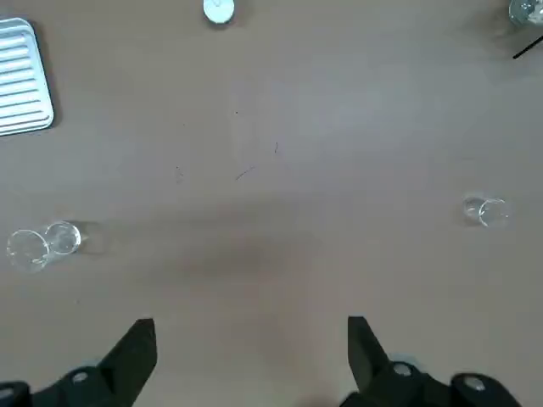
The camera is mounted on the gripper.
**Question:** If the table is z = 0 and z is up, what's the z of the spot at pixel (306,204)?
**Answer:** It's 0 centimetres up.

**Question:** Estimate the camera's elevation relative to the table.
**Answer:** It's 63 centimetres up.

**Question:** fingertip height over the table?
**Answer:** The tips are 48 centimetres up.

